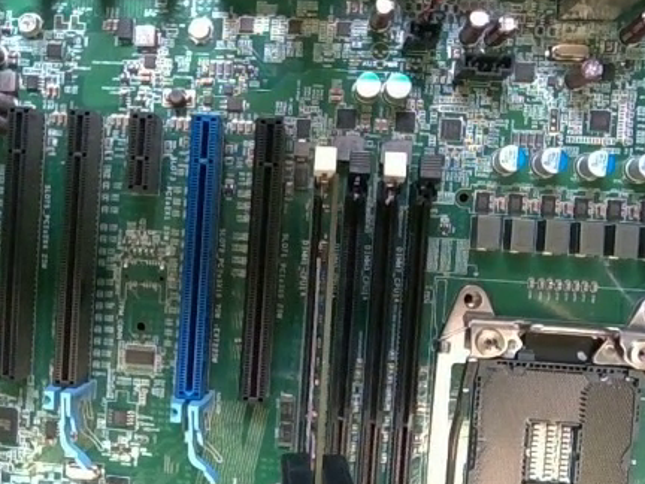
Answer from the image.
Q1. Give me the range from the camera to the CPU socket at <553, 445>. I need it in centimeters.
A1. 19.4 cm

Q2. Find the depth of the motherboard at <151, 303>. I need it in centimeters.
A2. 19.4 cm

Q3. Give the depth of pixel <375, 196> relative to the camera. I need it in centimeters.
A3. 19.2 cm

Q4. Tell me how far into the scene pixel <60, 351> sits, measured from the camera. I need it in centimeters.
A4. 18.5 cm

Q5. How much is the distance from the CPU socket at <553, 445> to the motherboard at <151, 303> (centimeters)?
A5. 13.9 cm

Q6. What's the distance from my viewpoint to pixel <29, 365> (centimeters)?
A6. 18.9 cm

